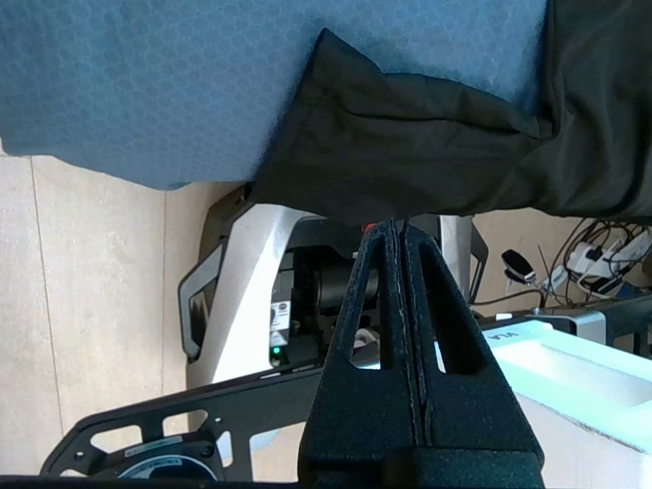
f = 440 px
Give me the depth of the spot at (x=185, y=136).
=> 278 mm.
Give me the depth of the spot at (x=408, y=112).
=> 272 mm.
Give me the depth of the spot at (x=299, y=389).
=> 398 mm.
